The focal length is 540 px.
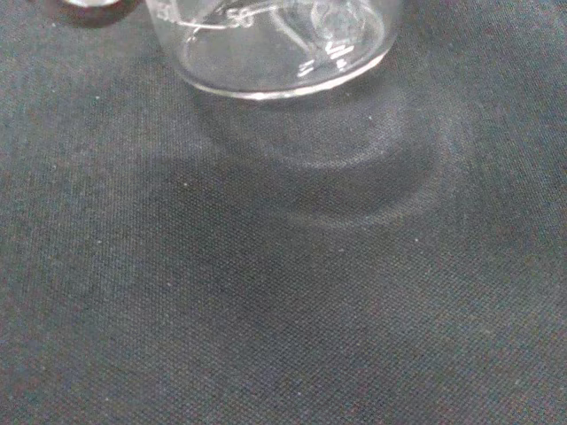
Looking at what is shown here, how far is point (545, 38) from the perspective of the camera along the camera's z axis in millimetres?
169

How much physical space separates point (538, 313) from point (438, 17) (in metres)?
0.10

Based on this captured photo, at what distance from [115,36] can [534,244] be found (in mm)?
128

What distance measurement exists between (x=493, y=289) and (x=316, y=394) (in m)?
0.05

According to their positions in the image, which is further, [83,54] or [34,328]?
[83,54]

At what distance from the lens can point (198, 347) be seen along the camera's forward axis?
113mm

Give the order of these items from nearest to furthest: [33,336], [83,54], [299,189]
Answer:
1. [33,336]
2. [299,189]
3. [83,54]

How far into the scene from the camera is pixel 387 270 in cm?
12.5

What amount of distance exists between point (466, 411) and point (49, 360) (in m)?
0.09

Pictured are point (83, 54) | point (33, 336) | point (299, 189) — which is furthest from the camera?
point (83, 54)

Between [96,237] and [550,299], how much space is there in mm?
104

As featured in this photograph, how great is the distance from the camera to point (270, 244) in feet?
0.42

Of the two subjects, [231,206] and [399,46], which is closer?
[231,206]

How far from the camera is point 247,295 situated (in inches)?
4.72

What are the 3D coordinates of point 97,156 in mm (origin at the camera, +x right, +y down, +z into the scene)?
(-48, -15, 138)

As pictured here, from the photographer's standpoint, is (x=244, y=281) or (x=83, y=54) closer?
(x=244, y=281)

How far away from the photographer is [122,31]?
0.16 meters

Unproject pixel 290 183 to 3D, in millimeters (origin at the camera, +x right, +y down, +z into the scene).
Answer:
(1, -8, 136)

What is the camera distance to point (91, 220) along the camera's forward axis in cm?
12.8

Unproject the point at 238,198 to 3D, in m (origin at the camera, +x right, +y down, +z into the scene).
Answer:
(-0.012, -0.004, 0.133)

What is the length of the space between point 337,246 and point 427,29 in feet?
0.27

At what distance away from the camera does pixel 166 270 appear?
0.12 meters

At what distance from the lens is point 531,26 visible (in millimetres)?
171
